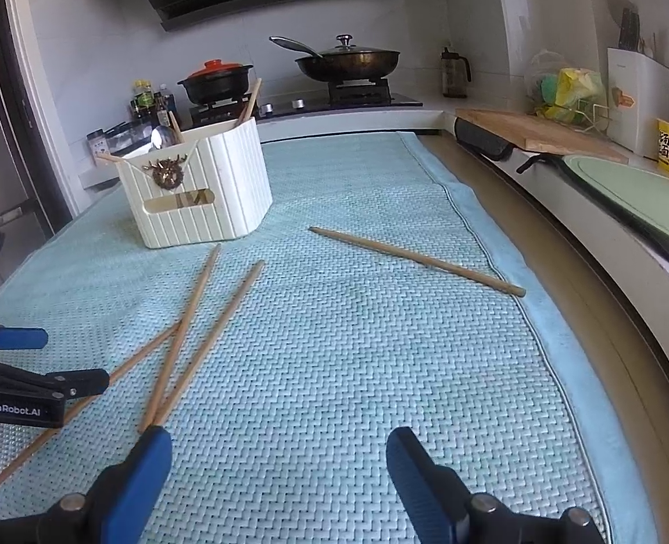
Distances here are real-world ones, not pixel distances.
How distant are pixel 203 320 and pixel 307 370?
11.0cm

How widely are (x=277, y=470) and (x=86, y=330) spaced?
0.257 m

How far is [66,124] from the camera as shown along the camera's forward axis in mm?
799

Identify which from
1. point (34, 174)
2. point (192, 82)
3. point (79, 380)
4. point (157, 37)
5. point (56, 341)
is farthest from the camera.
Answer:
point (157, 37)

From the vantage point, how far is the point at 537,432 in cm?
16.9

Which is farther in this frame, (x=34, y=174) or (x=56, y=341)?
(x=34, y=174)

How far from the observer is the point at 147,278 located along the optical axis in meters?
0.352

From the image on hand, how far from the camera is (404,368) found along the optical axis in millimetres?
223

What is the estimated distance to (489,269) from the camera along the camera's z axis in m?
0.314

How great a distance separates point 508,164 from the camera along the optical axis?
18.76 inches

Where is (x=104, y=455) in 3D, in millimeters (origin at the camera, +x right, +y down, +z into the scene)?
(-144, 113, 169)

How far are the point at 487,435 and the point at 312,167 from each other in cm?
54.1

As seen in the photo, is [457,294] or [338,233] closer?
[457,294]

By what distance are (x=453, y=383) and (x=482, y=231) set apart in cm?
22.4

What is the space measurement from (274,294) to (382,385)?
5.23 inches

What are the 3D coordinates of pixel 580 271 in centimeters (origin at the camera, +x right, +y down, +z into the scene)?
(25.6, -1.3, 30.6)

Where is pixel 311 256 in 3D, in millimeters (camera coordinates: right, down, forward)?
(-22, -16, 354)

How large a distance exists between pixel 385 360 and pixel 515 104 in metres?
0.940

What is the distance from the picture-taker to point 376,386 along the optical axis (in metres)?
0.212

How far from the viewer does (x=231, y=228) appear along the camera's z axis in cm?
39.9

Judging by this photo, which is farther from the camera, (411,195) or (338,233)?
(411,195)

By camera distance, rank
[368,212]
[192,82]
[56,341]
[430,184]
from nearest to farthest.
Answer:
1. [56,341]
2. [368,212]
3. [430,184]
4. [192,82]

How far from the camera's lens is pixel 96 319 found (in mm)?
306
